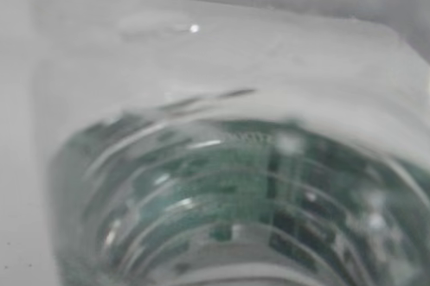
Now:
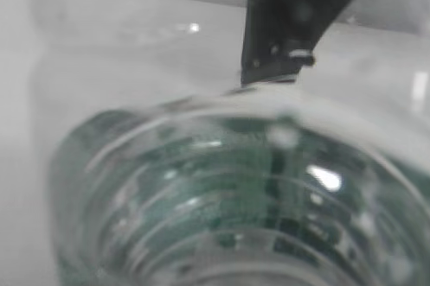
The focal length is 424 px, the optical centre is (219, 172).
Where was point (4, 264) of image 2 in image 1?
out of view
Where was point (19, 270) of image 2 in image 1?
out of view
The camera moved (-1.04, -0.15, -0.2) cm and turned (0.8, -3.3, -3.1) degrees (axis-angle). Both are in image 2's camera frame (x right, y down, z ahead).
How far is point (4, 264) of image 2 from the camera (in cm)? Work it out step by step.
Same point in image 1: out of view, so can't triangulate
Depth by eye ≈ 16.5 cm
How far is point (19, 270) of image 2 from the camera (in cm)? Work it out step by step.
Same point in image 1: out of view, so can't triangulate
Depth by eye ≈ 16.3 cm
